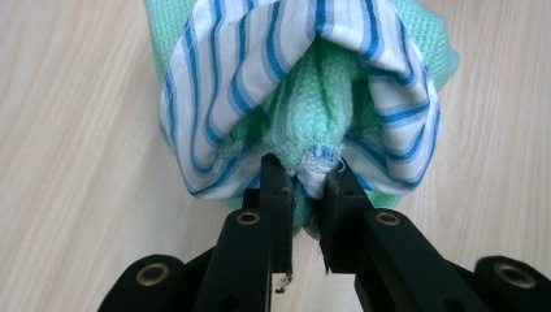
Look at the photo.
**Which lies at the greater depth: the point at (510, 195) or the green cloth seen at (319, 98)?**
The point at (510, 195).

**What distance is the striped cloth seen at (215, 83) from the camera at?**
8.6cm.

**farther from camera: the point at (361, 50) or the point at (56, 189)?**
The point at (56, 189).

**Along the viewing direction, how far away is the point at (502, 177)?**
18.2cm.

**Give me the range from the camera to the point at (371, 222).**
7.0cm.

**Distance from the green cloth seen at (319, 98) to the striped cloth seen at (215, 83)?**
3.2cm.

